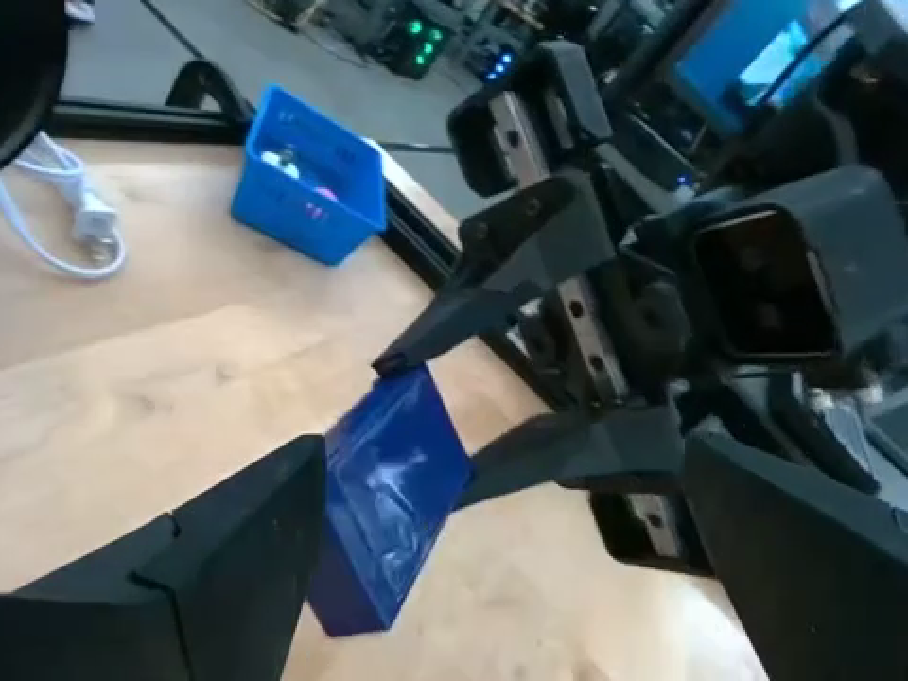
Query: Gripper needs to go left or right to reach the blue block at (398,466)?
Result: left
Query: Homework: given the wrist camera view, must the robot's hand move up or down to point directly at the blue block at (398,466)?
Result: down
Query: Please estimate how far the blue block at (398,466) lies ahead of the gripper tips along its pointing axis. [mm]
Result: 18 mm
